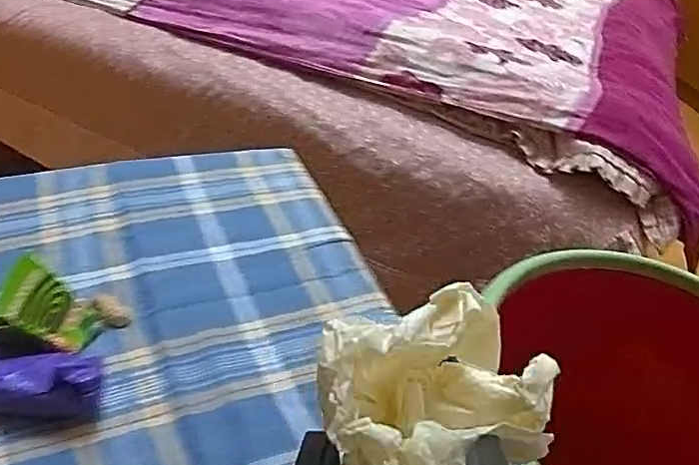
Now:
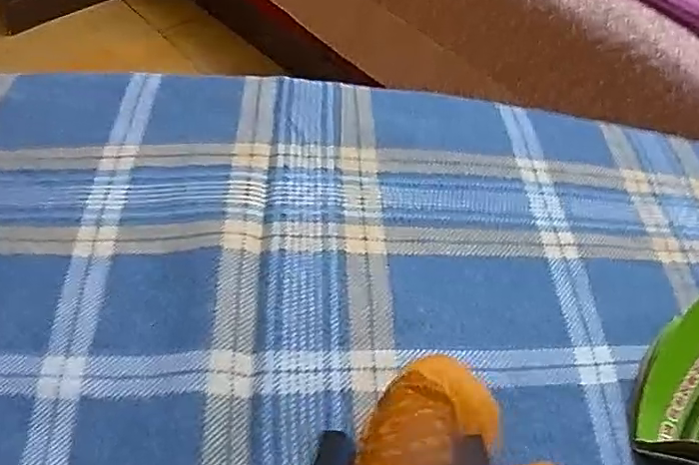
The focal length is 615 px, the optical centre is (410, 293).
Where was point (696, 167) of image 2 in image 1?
[102, 179]
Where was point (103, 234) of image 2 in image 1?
out of view
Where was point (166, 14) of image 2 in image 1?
out of view
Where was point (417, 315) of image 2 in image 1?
out of view
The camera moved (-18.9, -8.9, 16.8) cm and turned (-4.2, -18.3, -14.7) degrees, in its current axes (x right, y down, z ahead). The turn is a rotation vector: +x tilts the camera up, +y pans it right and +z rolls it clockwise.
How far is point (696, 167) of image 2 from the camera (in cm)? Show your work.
Same point in image 1: (102, 179)
Lens distortion: too large to triangulate
Depth by eye ~ 26.0 cm
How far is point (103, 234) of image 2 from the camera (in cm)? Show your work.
Same point in image 1: out of view, so can't triangulate
Depth by eye ~ 17.2 cm
